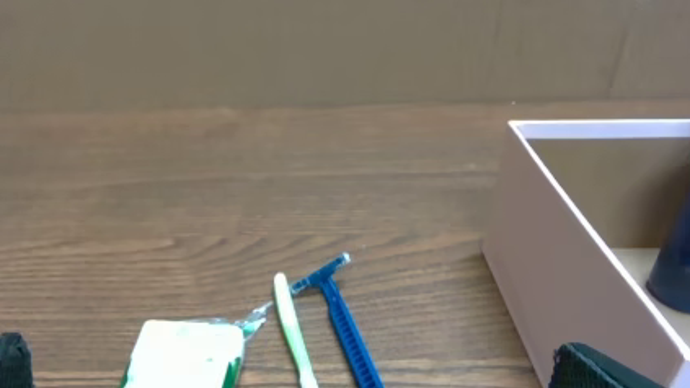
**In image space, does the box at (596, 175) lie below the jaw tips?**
No

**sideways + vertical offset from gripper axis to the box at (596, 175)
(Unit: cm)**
19.7 cm to the right and 8.0 cm down

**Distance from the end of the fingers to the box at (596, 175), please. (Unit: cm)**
About 32.0 cm

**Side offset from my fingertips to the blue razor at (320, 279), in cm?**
1.7 cm to the right

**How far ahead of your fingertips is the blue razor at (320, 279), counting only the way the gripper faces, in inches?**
About 8.4 in

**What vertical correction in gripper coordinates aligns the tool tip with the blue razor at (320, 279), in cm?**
14.3 cm down

